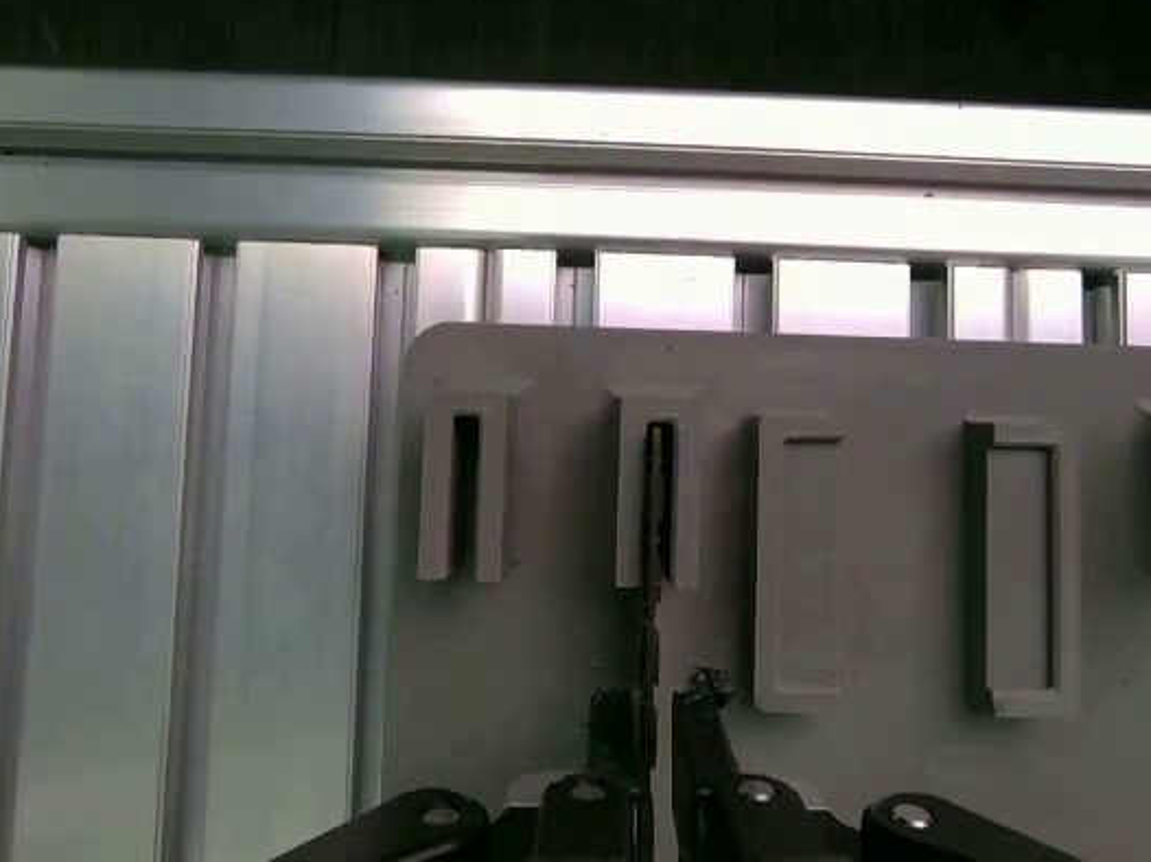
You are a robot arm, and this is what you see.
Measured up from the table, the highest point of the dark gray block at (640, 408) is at 3.0 cm.
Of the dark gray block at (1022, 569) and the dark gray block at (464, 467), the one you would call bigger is the dark gray block at (1022, 569).
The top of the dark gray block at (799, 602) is 1.9 cm above the table.
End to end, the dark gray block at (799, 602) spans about 5.8 cm.
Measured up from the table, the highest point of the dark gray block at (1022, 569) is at 1.9 cm.
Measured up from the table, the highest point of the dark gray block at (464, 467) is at 3.0 cm.
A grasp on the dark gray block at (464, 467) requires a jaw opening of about 1.6 cm.
